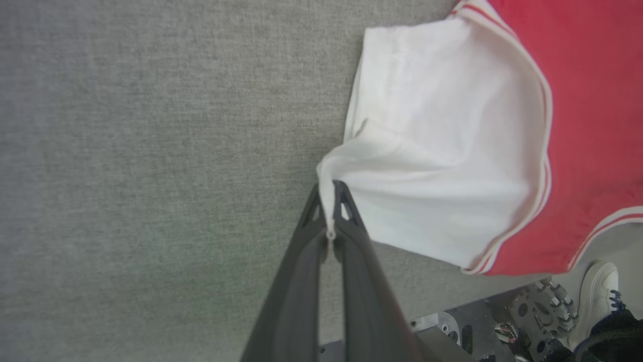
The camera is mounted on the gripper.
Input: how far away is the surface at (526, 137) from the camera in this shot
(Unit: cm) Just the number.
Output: 13.4
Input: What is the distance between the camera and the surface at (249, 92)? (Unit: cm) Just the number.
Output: 10.2
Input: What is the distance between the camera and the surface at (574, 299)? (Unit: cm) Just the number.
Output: 40.8
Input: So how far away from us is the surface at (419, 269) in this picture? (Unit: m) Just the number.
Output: 0.143
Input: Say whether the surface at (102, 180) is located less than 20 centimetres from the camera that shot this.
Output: yes
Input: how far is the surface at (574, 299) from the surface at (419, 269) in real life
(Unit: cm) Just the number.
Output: 50.7
